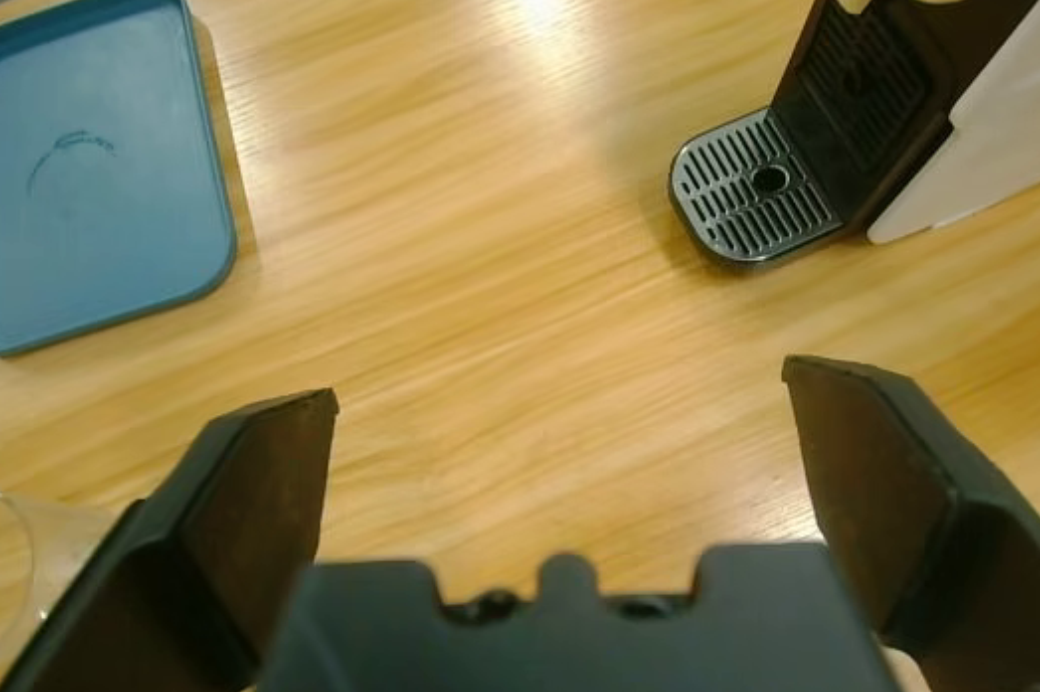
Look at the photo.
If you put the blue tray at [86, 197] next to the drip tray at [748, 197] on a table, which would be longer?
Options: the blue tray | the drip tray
the blue tray
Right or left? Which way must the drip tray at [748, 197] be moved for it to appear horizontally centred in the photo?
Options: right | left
left
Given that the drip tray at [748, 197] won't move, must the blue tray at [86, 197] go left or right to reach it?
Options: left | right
right
